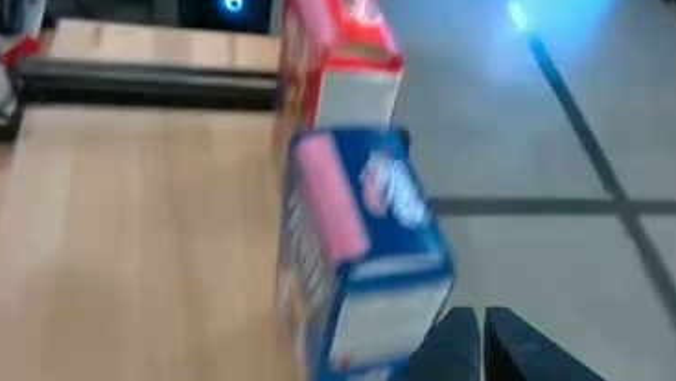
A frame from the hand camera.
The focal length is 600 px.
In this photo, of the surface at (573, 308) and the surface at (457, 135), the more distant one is the surface at (457, 135).
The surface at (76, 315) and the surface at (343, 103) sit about 0.16 m from each other.
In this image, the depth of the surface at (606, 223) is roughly 1.81 m.
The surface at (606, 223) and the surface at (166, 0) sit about 1.44 m from each other.
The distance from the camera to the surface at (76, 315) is 0.30 m.
